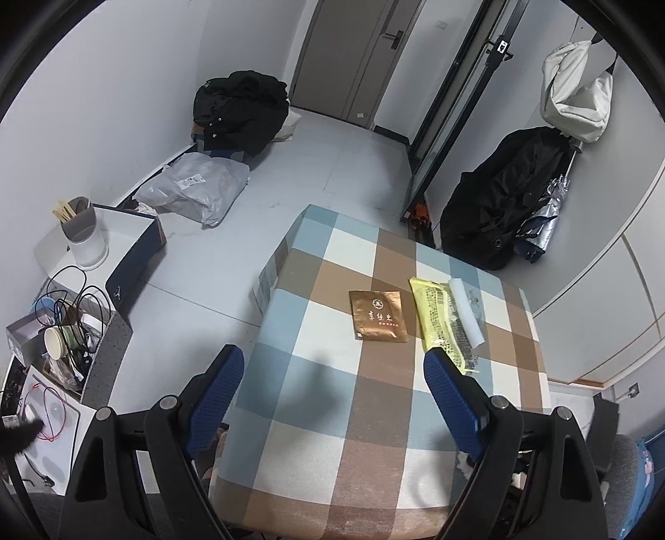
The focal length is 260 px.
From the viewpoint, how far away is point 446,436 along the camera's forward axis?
21.2 cm

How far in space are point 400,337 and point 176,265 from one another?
0.729 meters

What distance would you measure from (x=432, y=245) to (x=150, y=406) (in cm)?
115.0

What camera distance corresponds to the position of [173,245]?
0.746 meters

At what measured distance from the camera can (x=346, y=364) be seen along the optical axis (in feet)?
0.766

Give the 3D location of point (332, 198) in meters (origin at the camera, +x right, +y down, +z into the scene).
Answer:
(0.005, -0.404, 1.167)

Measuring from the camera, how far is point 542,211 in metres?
0.397

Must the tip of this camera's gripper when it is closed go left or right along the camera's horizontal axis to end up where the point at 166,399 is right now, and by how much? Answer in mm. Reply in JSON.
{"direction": "left", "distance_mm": 55}

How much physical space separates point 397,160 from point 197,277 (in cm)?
169.2

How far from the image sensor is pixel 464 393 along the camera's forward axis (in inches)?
2.94

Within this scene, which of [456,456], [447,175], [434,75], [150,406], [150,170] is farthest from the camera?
[434,75]

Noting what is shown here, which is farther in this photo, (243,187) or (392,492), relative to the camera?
(243,187)

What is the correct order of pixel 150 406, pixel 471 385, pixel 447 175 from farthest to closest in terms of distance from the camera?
pixel 447 175 > pixel 150 406 > pixel 471 385

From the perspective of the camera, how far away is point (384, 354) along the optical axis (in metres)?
0.252

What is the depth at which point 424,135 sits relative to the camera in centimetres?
179.4

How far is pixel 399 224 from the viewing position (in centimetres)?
120.3

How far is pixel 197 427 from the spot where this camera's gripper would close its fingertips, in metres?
0.080

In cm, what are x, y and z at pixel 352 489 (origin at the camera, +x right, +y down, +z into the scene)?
(1.8, 17.2, 16.3)

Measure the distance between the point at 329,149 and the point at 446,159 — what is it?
787 millimetres

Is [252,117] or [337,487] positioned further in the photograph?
[252,117]

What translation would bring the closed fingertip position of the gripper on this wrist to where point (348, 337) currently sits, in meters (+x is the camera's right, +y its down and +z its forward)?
(0.017, 0.019, 0.122)

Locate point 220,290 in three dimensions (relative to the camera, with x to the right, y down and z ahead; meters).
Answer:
(-0.330, 0.020, 0.712)

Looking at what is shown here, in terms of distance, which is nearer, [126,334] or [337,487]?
[337,487]

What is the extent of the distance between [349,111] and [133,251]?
2.297 m

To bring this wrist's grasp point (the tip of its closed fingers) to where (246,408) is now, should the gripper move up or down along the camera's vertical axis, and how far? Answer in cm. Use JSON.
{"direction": "down", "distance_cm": 6.6}

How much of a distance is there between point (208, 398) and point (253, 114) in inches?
43.09

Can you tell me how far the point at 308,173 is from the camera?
1.253 metres
